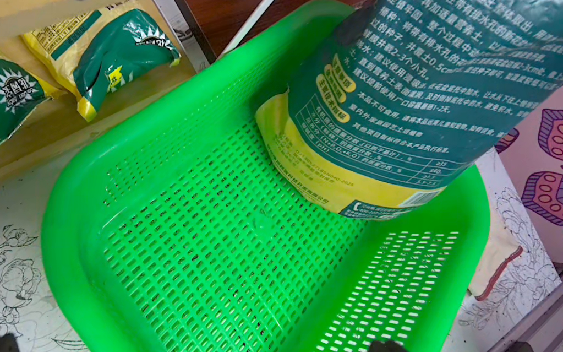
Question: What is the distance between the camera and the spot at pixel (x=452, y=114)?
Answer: 28.1 centimetres, roughly.

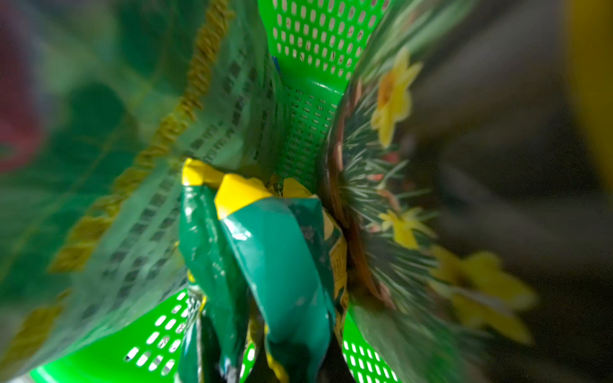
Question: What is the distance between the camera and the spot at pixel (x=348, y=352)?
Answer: 16.4 centimetres, roughly.

